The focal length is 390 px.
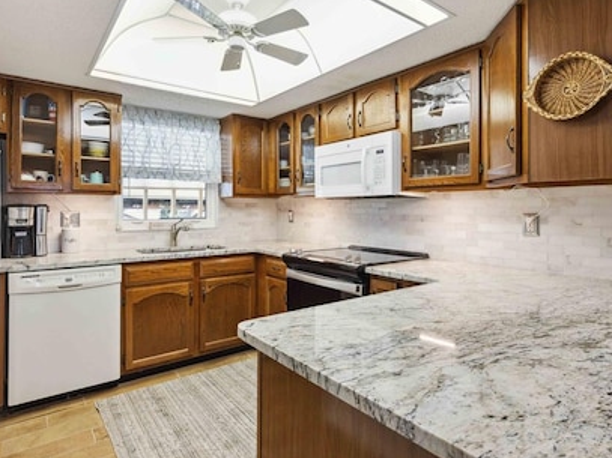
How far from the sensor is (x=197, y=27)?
2.54 metres

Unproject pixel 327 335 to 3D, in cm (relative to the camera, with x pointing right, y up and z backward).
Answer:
(5, -28, -107)

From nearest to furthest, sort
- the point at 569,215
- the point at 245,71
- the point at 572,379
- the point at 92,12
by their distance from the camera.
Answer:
the point at 572,379, the point at 92,12, the point at 569,215, the point at 245,71

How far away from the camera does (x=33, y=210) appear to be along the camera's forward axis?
2717 millimetres

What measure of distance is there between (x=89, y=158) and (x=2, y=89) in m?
0.67

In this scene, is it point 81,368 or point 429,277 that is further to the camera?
point 81,368

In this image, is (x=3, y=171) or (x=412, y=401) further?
(x=3, y=171)

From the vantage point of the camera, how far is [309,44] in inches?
101

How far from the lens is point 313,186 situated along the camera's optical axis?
10.8ft

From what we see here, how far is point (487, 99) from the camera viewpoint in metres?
2.05

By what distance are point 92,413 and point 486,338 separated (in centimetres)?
238

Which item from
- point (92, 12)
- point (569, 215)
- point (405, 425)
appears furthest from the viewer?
point (569, 215)

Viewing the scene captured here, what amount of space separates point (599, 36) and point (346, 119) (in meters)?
1.72

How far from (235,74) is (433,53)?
153 cm

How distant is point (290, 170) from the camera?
11.6ft

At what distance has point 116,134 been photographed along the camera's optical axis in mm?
2994

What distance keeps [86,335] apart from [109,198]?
1.17 m

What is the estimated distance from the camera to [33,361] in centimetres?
242

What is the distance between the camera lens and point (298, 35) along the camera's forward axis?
258cm

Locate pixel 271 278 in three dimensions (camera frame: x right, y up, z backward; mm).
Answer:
(-289, -399, -3284)

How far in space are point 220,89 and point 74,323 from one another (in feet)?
6.40

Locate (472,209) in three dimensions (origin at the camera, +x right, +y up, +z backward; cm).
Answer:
(108, 13, -257)

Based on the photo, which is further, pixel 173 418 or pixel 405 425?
pixel 173 418
